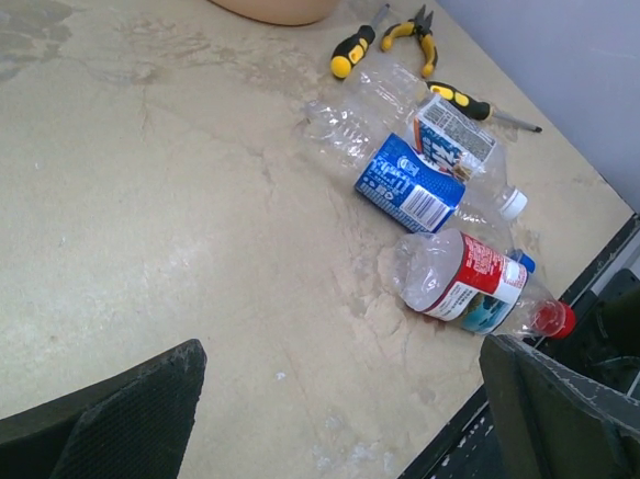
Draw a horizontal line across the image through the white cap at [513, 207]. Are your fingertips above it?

no

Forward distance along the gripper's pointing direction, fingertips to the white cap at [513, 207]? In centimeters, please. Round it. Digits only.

24

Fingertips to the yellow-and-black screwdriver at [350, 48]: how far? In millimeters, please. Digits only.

405

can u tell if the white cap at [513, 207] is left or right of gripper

right

